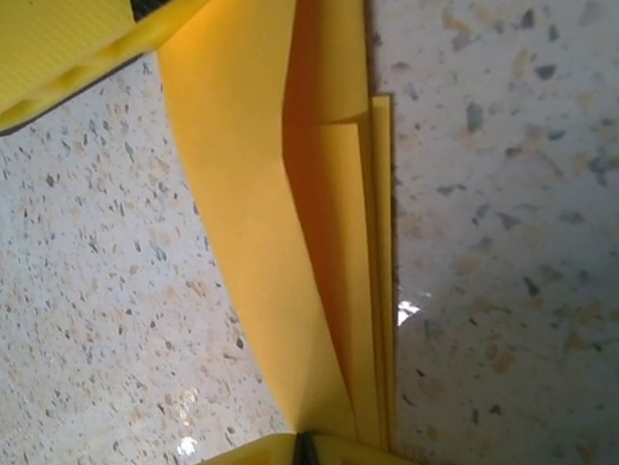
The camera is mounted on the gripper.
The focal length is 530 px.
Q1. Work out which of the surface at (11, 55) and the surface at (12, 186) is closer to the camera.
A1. The surface at (11, 55), it seems.

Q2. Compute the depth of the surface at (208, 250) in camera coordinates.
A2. That's 101 millimetres.

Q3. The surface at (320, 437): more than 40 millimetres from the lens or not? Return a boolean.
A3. True

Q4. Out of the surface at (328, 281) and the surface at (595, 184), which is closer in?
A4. Going with the surface at (595, 184).

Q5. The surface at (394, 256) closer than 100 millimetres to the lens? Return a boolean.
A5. True

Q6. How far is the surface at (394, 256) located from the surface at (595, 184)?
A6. About 27 millimetres.

